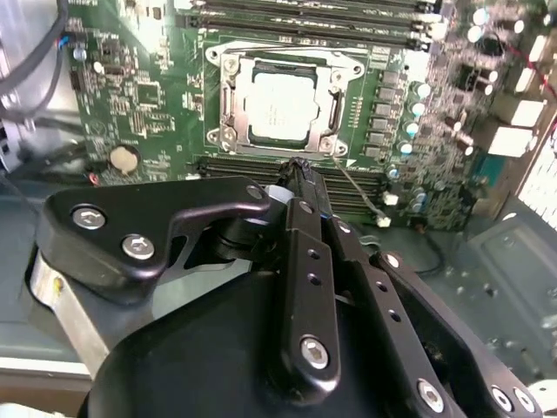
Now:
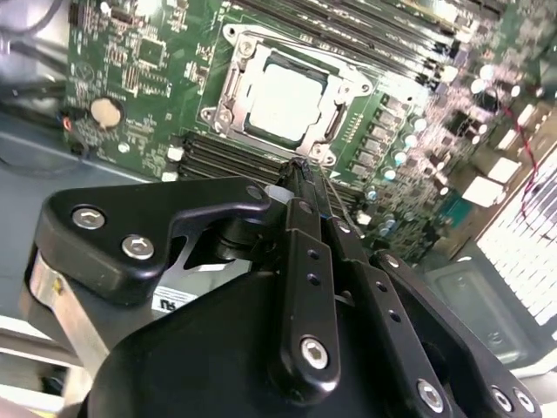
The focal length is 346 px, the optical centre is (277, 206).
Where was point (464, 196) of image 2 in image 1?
[490, 151]
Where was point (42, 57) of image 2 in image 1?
[61, 125]
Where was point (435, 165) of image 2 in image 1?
[452, 127]
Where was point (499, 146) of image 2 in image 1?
[517, 90]
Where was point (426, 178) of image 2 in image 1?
[448, 143]
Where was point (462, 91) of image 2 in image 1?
[460, 43]
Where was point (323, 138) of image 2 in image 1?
[328, 130]
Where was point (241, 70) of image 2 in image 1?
[232, 88]
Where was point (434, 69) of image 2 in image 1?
[422, 30]
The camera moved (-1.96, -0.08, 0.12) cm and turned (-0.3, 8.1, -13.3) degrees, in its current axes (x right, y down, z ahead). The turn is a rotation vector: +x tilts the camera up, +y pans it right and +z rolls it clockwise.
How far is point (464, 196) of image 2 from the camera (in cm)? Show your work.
Match in image 1: (490, 151)
Lens distortion: small
Corrected for the turn = (490, 151) rotated by (0.3, -8.1, 13.3) degrees = (434, 195)
Parallax in x = 434 − 464 = -30 px
Pixels from centre = 434 − 277 = 157 px
Depth = (focal length × move right − pixels from centre × move ahead) ÷ parallax = (346 × (-1.96) − 157 × 0.12) ÷ (-30) = (-678.16 − 18.84) ÷ (-30) = -697 ÷ (-30) = 23.2 cm
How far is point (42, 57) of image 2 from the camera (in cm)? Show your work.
Match in image 1: (61, 125)
Lens distortion: small
Corrected for the turn = (61, 125) rotated by (0.3, -8.1, 13.3) degrees = (15, 56)
Parallax in x = 15 − 42 = -27 px
Pixels from centre = 15 − 277 = -262 px
Depth = (focal length × move right − pixels from centre × move ahead) ÷ parallax = (346 × (-1.96) − (-262) × 0.12) ÷ (-27) = (-678.16 − (-31.44)) ÷ (-27) = -646.72 ÷ (-27) = 24.0 cm
